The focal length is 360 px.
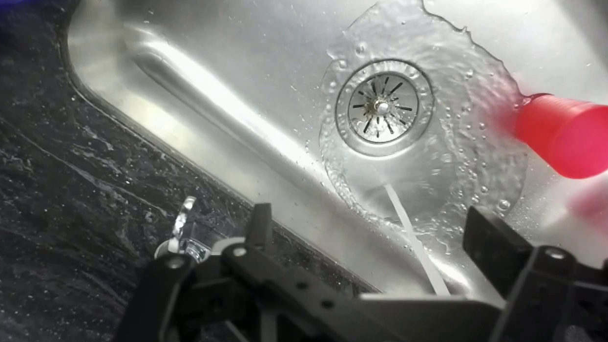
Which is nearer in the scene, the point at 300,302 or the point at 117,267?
the point at 300,302

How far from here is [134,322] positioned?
0.276ft

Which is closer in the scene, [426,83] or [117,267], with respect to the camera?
[117,267]

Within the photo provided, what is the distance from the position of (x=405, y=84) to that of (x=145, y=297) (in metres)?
0.36

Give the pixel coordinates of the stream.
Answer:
(412,235)

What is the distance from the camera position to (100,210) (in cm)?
28.5

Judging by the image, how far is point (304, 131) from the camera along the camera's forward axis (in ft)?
1.34

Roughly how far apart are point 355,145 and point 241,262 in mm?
328

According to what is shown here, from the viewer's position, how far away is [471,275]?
1.655 ft

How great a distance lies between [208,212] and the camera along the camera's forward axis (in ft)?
0.95

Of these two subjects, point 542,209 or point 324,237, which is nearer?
point 324,237

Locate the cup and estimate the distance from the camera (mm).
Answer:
[569, 133], 344 mm

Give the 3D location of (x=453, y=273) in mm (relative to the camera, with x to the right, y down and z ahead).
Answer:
(210, 144, 502)

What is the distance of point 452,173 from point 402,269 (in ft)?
0.46

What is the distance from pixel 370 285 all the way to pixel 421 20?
27.2 centimetres

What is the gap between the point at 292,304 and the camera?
8.5cm

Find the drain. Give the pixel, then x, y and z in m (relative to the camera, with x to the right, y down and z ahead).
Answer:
(381,108), at (0.087, -0.071, 0.404)

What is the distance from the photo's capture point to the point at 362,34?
1.209 feet

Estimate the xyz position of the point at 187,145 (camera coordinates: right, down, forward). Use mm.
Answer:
(-97, -21, 298)

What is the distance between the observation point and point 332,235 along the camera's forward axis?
0.42 m
